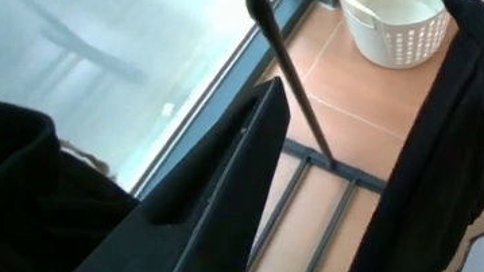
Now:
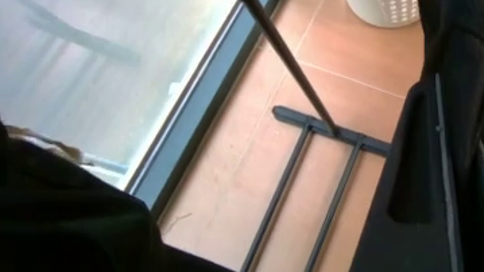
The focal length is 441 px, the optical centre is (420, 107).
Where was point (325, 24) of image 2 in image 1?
[331, 60]
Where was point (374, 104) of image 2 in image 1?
[372, 141]
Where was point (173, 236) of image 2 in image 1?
hidden
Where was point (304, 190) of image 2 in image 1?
[296, 221]
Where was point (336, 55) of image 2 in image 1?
[339, 91]
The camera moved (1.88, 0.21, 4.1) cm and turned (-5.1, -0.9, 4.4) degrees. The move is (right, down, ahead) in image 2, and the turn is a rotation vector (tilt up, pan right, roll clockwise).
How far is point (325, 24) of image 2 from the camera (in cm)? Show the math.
Match in image 1: (331, 60)
Lens distortion: small
Without the rotation = (331, 60) rotated by (5.1, 0.9, -4.4) degrees = (332, 27)
Disparity in x = 332 - 325 = 7 px, too small to triangulate
Estimated depth: about 161.8 cm
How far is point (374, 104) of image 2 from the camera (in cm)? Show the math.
Match in image 1: (372, 141)
Lens distortion: small
Without the rotation = (372, 141) rotated by (5.1, 0.9, -4.4) degrees = (380, 105)
Disparity in x = 380 - 374 = 6 px, too small to triangulate
Estimated depth: about 149.1 cm
